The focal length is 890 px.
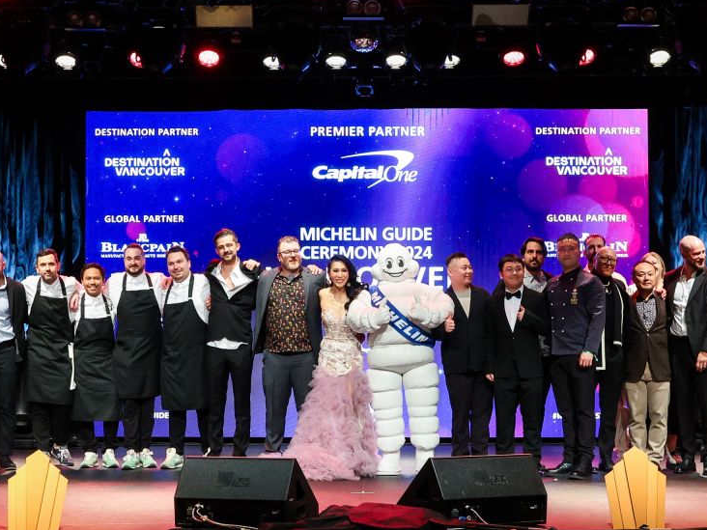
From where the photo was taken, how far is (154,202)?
866cm

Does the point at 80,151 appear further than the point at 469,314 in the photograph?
Yes

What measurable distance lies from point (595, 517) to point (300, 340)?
2528 mm

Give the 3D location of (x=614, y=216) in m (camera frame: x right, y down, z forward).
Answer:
(2.54, -0.47, 8.80)

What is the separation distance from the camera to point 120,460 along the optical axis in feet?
23.5

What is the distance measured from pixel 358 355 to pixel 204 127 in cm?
354

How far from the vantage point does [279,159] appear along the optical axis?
345 inches

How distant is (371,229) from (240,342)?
241 centimetres

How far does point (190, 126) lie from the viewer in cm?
874

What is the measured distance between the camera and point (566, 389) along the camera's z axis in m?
6.59

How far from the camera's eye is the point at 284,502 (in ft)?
10.7

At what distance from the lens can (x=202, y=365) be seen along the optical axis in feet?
22.3

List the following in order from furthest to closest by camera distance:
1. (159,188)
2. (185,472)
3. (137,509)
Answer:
(159,188) → (137,509) → (185,472)

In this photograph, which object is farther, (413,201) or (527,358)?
(413,201)

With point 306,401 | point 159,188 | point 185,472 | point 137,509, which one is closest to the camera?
point 185,472

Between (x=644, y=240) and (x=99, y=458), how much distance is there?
548 centimetres

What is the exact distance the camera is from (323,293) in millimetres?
6462

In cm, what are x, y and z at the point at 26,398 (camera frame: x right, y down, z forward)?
(-246, 100, 656)

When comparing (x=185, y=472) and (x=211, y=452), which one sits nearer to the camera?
(x=185, y=472)

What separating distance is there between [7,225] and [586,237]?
18.4 feet

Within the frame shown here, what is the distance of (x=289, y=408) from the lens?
8654mm

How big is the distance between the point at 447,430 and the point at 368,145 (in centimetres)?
288

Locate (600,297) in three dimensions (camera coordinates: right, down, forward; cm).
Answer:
(176, 24, 643)
